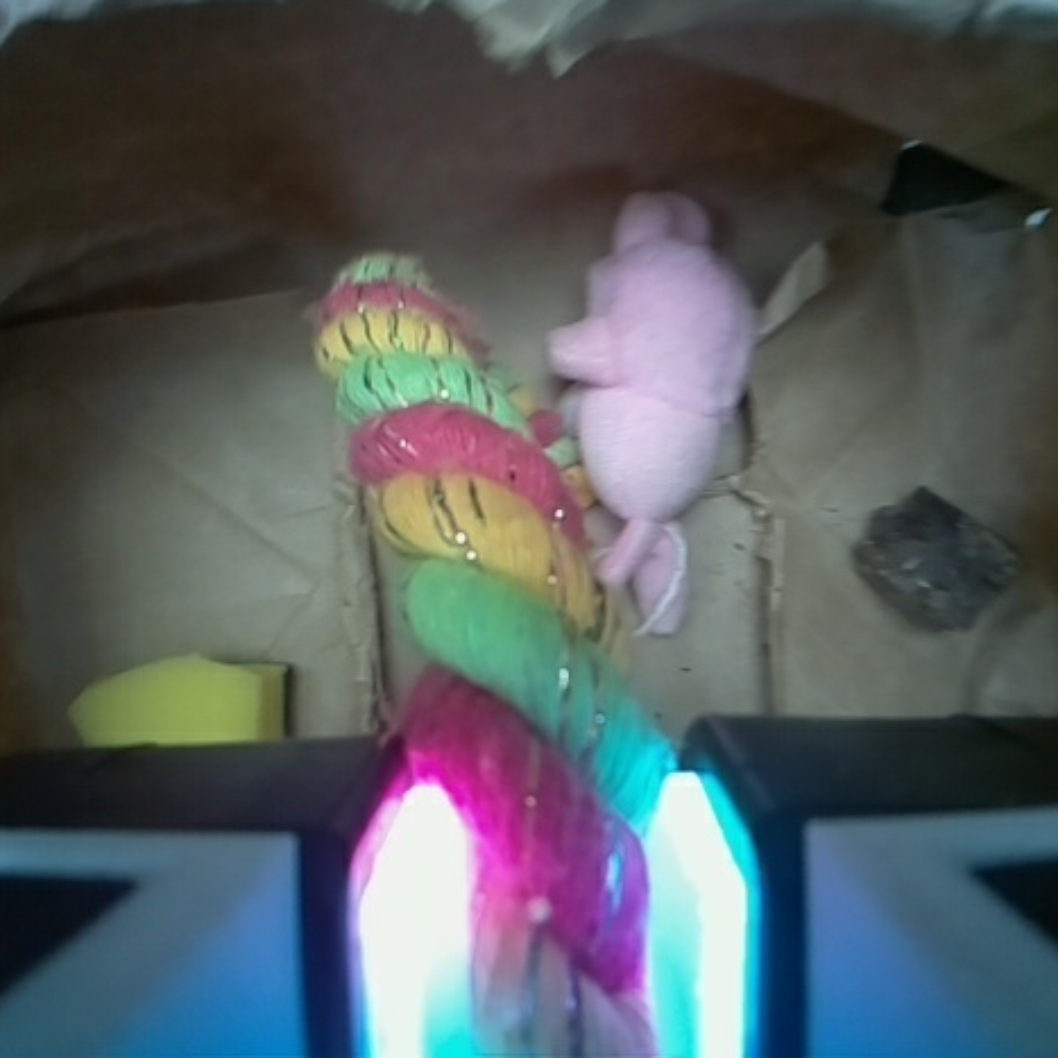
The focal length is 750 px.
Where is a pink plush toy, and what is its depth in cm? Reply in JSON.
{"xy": [655, 379], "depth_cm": 16.8}
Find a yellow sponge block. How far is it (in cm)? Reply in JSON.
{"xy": [182, 701], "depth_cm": 17.9}
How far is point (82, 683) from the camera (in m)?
0.18
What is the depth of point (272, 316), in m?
0.19
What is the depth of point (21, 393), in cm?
18.3
